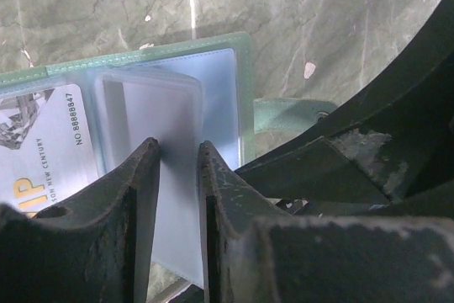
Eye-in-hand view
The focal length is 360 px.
1. Checking: how far is the VIP credit card from my camera right now?
15.5 cm
2. How far do I need to slide sideways to line up with the VIP credit card?
left by 7.2 cm
